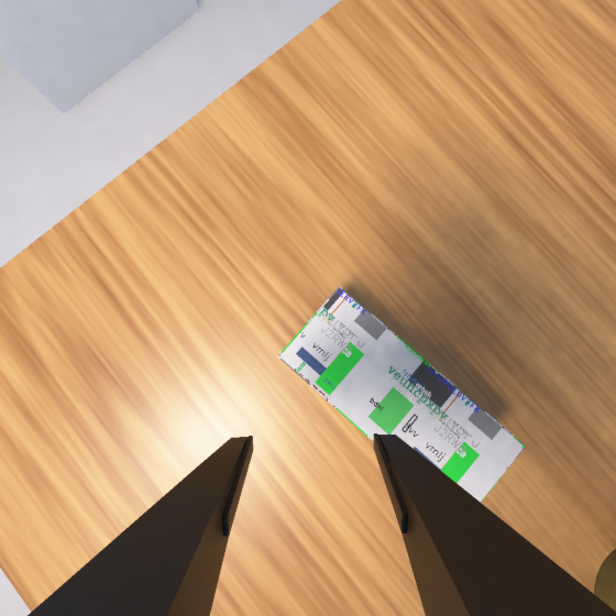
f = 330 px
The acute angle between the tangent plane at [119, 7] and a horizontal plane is 90 deg.
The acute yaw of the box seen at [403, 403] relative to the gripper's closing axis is 42 deg.
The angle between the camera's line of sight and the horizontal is 85 deg.
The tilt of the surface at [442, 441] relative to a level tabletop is 0 deg.
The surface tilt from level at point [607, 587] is 90 deg.
